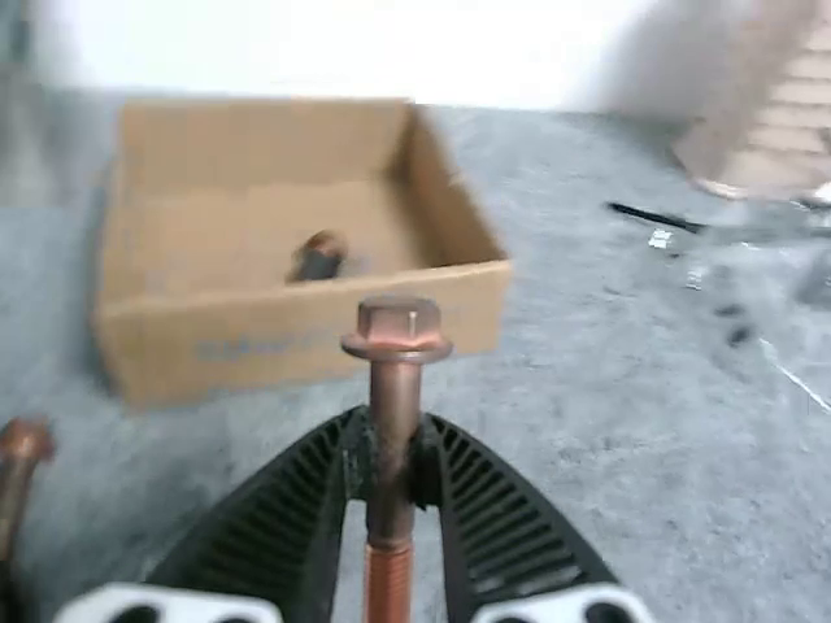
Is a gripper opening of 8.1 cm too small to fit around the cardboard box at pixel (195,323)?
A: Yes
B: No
A
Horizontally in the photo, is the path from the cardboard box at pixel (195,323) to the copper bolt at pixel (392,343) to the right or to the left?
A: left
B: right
B
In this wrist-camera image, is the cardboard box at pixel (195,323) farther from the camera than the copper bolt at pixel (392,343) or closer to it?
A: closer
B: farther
B
